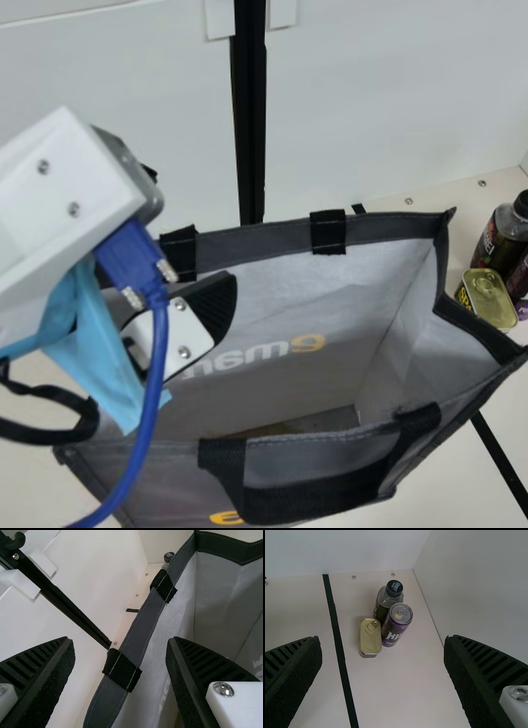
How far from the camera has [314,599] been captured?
1.756 feet

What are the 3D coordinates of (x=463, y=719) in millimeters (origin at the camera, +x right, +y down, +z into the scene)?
(186, 250, 495)

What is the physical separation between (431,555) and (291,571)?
42.9 centimetres

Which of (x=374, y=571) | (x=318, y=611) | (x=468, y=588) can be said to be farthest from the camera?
(x=374, y=571)

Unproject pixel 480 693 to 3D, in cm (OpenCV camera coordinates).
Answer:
(3.3, 2.5, 7.1)

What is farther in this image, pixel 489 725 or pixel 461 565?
pixel 461 565

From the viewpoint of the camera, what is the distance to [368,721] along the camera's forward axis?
435 mm

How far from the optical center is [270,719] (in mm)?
62

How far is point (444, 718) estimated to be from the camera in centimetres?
48.3

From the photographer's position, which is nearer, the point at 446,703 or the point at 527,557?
the point at 527,557

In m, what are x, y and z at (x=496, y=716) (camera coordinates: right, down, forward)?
(0.034, 0.030, 0.061)

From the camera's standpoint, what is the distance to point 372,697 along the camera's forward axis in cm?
46.0

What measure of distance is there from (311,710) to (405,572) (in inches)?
20.78

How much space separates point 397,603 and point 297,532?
0.297m

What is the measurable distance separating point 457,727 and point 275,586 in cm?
64.5

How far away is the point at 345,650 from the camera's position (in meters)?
0.494

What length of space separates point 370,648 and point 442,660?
0.767 feet

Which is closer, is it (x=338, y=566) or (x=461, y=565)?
(x=461, y=565)

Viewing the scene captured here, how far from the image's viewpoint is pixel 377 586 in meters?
0.614

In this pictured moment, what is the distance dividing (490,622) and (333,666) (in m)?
0.398

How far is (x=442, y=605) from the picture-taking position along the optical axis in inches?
22.05

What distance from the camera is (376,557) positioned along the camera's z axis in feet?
1.906

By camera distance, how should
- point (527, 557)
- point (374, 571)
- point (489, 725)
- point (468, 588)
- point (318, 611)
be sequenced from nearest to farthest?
point (489, 725) → point (527, 557) → point (468, 588) → point (318, 611) → point (374, 571)
